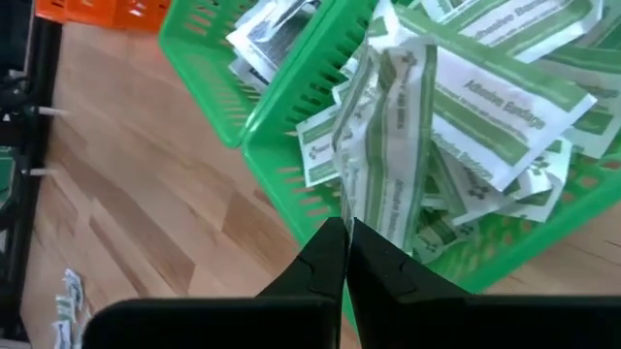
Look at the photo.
* **the green-and-white strip at (388, 166) observed depth:** 123 millimeters
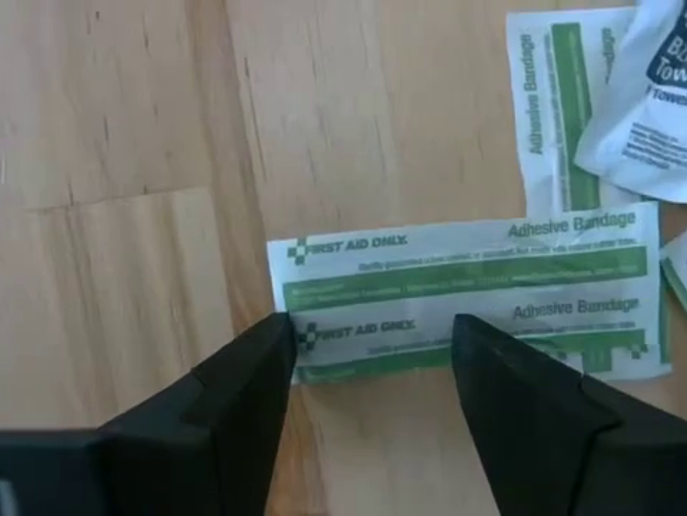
* **the adhesive bandage strip at (475, 293) observed depth:** 96 millimeters
